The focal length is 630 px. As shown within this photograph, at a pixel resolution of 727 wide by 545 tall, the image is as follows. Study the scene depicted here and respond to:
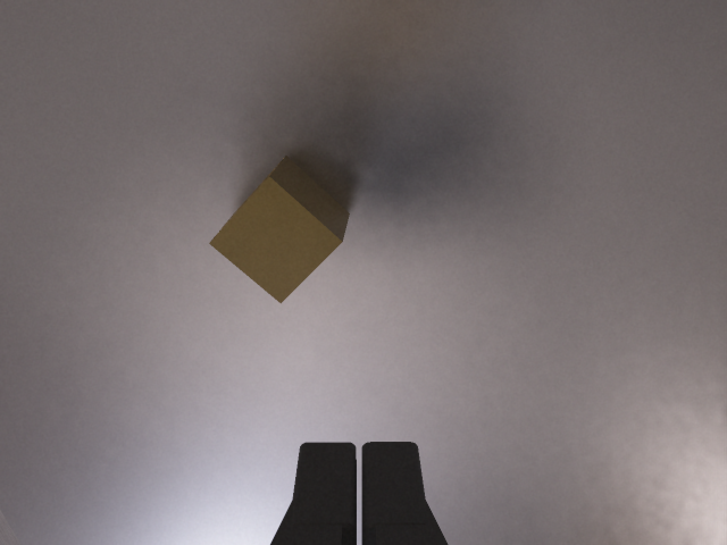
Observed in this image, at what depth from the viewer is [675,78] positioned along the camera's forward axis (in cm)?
17.6

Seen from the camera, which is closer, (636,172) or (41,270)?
(636,172)

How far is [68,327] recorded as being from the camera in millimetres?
218

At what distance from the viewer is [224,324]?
0.701ft

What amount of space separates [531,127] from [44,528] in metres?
0.240

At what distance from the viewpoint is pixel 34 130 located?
192 millimetres

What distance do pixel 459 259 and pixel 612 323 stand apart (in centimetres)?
5.5

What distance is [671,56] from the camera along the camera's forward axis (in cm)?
17.4

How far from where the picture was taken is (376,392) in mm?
221

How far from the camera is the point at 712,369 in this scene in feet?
0.690

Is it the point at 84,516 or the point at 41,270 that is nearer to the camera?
the point at 41,270

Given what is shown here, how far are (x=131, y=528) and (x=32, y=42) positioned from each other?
0.183 m

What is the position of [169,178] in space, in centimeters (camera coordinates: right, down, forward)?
(-6.0, -2.9, 19.5)

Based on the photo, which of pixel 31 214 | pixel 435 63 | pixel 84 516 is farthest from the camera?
pixel 84 516

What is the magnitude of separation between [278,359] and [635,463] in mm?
133

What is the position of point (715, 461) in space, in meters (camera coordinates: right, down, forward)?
(0.125, 0.067, 0.224)

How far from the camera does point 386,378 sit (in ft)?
0.717
